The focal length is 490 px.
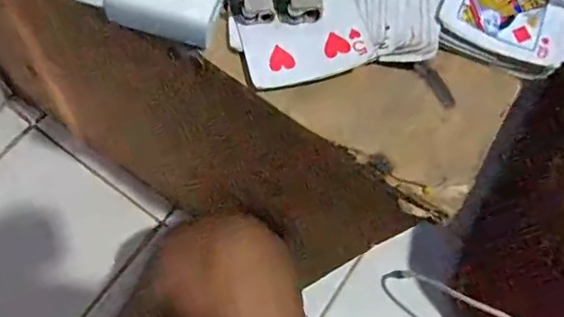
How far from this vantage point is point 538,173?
1.367 ft

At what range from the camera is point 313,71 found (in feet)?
0.818

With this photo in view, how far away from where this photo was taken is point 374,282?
56.1cm

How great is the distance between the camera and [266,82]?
0.246 meters

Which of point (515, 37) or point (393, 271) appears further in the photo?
point (393, 271)

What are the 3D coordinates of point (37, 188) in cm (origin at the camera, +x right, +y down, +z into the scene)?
(-29.0, 3.5, 55.7)

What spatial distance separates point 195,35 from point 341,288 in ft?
1.267

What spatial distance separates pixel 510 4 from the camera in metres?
0.282

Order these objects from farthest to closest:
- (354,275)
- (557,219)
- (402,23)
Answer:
(354,275) > (557,219) > (402,23)

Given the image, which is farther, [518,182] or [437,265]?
[437,265]

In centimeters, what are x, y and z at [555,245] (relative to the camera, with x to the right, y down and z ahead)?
(21.4, 6.9, 41.8)

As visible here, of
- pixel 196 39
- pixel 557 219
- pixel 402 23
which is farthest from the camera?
pixel 557 219

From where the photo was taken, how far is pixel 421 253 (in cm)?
57.3

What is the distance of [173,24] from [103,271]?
1.285 feet

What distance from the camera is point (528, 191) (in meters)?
0.424

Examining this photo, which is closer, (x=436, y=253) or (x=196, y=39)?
(x=196, y=39)

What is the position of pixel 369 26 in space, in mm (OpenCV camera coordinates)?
(43, -67, 257)

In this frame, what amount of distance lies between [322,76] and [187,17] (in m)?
0.072

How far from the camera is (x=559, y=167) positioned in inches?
16.21

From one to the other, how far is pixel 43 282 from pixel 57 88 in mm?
217

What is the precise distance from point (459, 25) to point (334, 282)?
13.74 inches

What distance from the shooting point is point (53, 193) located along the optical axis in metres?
0.558

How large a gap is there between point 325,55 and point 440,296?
404 mm
